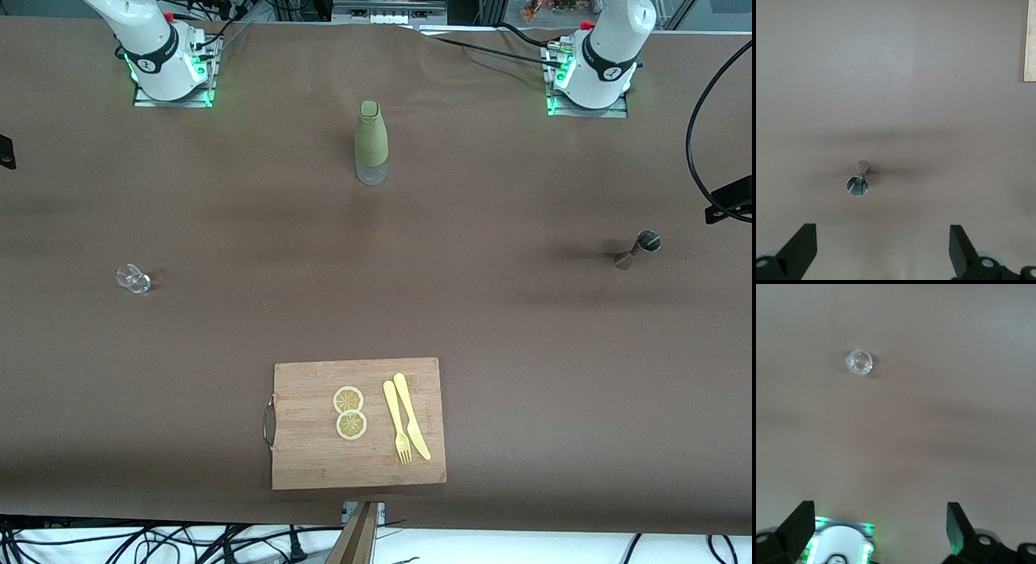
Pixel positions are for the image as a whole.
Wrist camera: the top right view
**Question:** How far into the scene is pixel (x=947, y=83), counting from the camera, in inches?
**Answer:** ~22.0 inches.

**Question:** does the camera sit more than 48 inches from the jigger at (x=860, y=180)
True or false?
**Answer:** False.

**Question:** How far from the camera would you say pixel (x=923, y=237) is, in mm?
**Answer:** ~662 millimetres.

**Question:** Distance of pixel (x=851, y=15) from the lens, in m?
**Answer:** ~0.511 metres.

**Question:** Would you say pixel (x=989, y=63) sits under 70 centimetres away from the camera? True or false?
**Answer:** True.

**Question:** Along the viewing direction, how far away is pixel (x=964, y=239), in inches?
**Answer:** ~4.8 inches.

